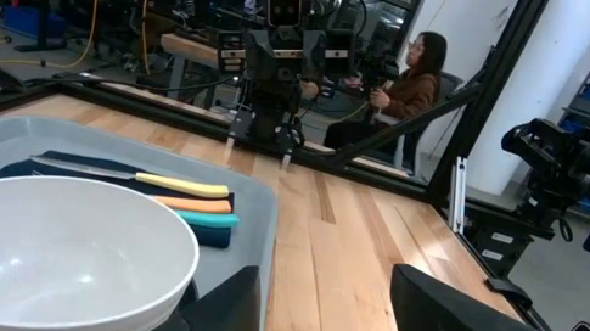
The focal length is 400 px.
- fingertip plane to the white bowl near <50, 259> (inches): 6
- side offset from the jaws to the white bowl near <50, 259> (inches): left 7
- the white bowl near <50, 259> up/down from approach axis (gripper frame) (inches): down 3
